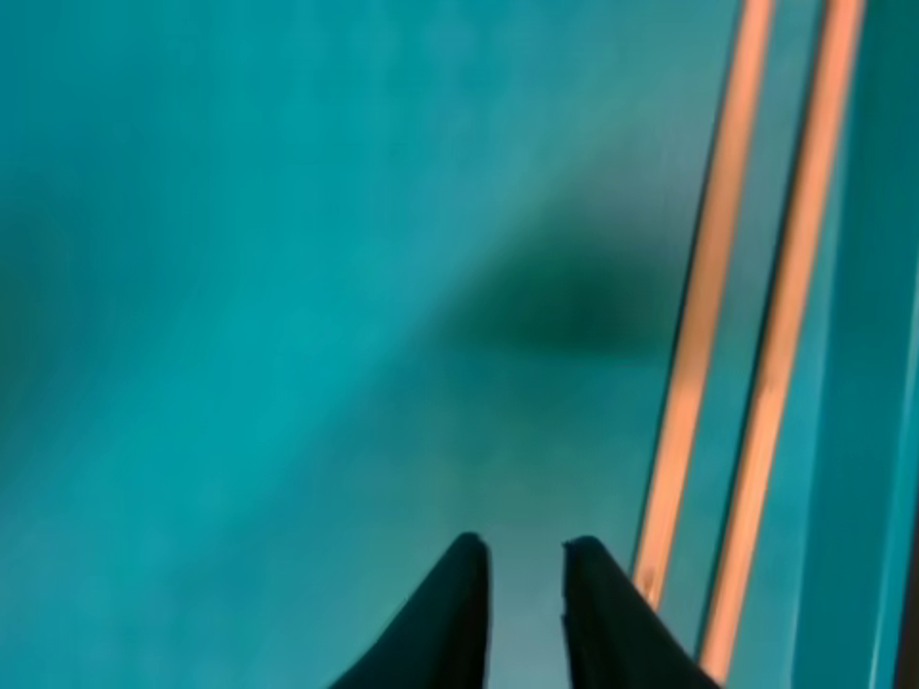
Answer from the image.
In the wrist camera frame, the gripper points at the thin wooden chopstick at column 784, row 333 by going up.
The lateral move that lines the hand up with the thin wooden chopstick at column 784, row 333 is six centimetres right.
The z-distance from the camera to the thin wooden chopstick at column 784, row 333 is fourteen centimetres.
